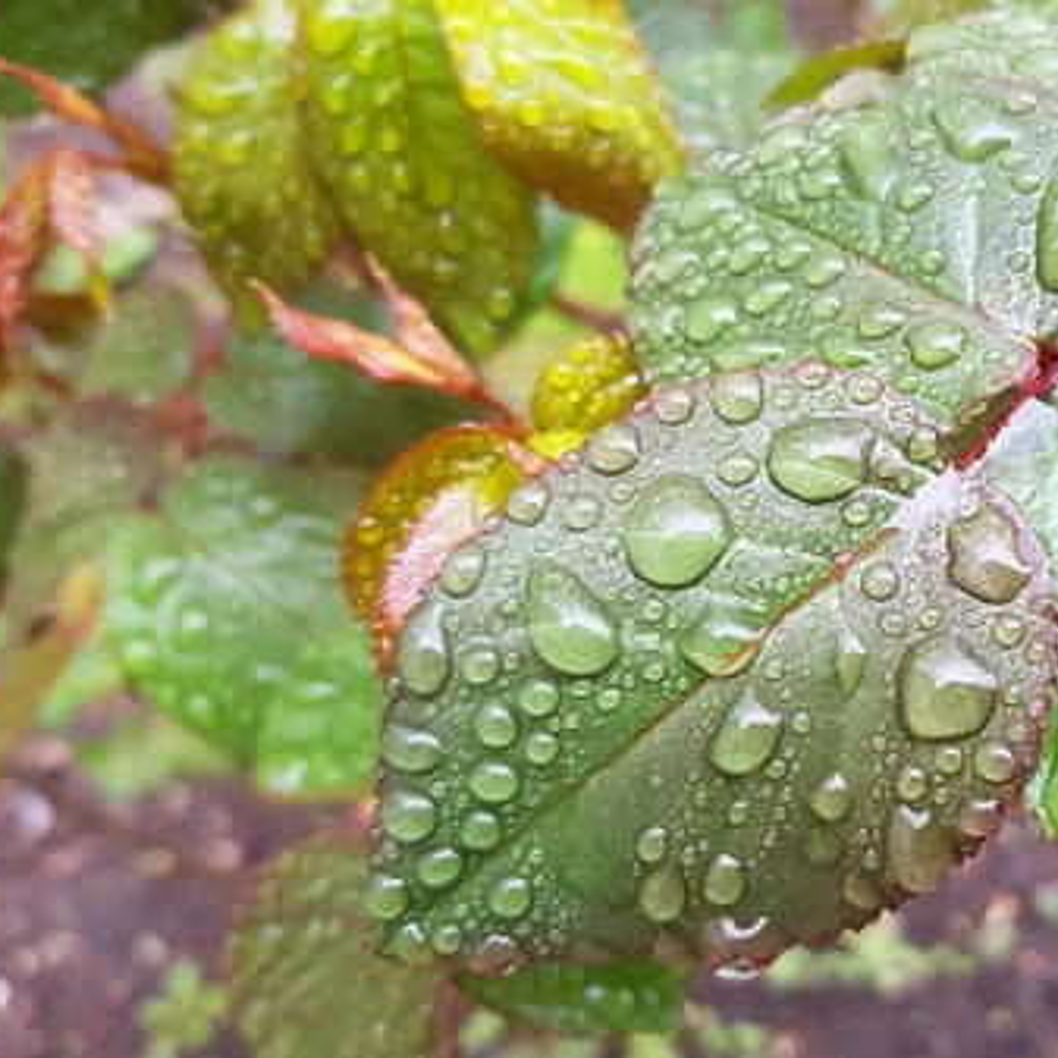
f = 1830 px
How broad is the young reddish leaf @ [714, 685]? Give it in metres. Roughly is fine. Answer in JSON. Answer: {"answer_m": 0.03}
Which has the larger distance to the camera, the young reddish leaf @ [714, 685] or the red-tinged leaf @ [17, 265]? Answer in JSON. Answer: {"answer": "red-tinged leaf"}
